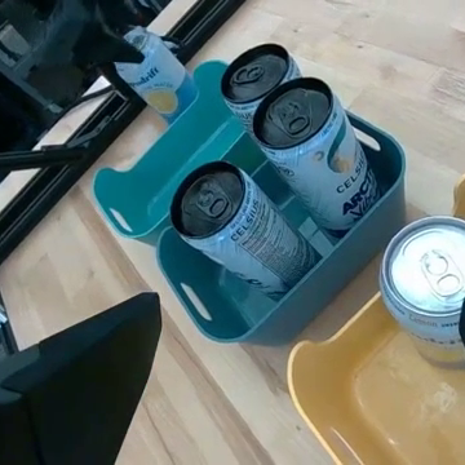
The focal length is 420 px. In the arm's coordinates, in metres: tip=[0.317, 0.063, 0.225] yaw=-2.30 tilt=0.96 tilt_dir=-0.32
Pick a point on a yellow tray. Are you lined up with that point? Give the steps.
Yellow tray: at (393, 411)
Where the gripper would land, going straight down: (453, 400)
Error right in the image ≈ -0.042 m
Error up in the image ≈ -0.005 m
Image right, in the arm's axes = (cos(yaw), sin(yaw)) = (cos(-2.30), sin(-2.30)) = (-0.666, -0.746)
Image up, in the arm's axes = (-sin(yaw), cos(yaw)) = (0.746, -0.666)
Move = error right · image right + error up · image up = -0.042 · (-0.666, -0.746) + (-0.005) · (0.746, -0.666) = (0.024, 0.035) m
Goal = tip + move = (0.317, 0.063) + (0.024, 0.035) = (0.341, 0.098) m
Distance to move = √(0.024² + 0.035²) = 0.042 m
Lined up (within 0.02 m)? 0.042 ≥ 0.02, so no
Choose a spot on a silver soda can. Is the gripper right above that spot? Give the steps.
Silver soda can: at (229, 221)
Where the gripper would land, going straight down: (453, 400)
Error right in the image ≈ -0.083 m
Error up in the image ≈ 0.087 m
Image right, in the arm's axes = (cos(yaw), sin(yaw)) = (cos(-2.30), sin(-2.30)) = (-0.666, -0.746)
Image up, in the arm's axes = (-sin(yaw), cos(yaw)) = (0.746, -0.666)
Move = error right · image right + error up · image up = -0.083 · (-0.666, -0.746) + 0.087 · (0.746, -0.666) = (0.120, 0.004) m
Goal = tip + move = (0.317, 0.063) + (0.120, 0.004) = (0.437, 0.067) m
Distance to move = √(0.120² + 0.004²) = 0.120 m
Lined up (within 0.02 m)? 0.120 ≥ 0.02, so no
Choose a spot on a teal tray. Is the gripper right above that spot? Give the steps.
Teal tray: at (134, 191)
Where the gripper would land, going straight down: (453, 400)
Error right in the image ≈ -0.310 m
Error up in the image ≈ 0.250 m
Image right, in the arm's axes = (cos(yaw), sin(yaw)) = (cos(-2.30), sin(-2.30)) = (-0.666, -0.746)
Image up, in the arm's axes = (-sin(yaw), cos(yaw)) = (0.746, -0.666)
Move = error right · image right + error up · image up = -0.310 · (-0.666, -0.746) + 0.250 · (0.746, -0.666) = (0.393, 0.065) m
Goal = tip + move = (0.317, 0.063) + (0.393, 0.065) = (0.710, 0.128) m
Distance to move = √(0.393² + 0.065²) = 0.398 m
Lined up (within 0.02 m)? 0.398 ≥ 0.02, so no
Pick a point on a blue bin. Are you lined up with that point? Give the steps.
Blue bin: at (235, 315)
Where the gripper would land, going straight down: (453, 400)
Error right in the image ≈ -0.173 m
Error up in the image ≈ 0.083 m
Image right, in the arm's axes = (cos(yaw), sin(yaw)) = (cos(-2.30), sin(-2.30)) = (-0.666, -0.746)
Image up, in the arm's axes = (-sin(yaw), cos(yaw)) = (0.746, -0.666)
Move = error right · image right + error up · image up = -0.173 · (-0.666, -0.746) + 0.083 · (0.746, -0.666) = (0.177, 0.074) m
Goal = tip + move = (0.317, 0.063) + (0.177, 0.074) = (0.494, 0.137) m
Distance to move = √(0.177² + 0.074²) = 0.192 m
Lined up (within 0.02 m)? 0.192 ≥ 0.02, so no
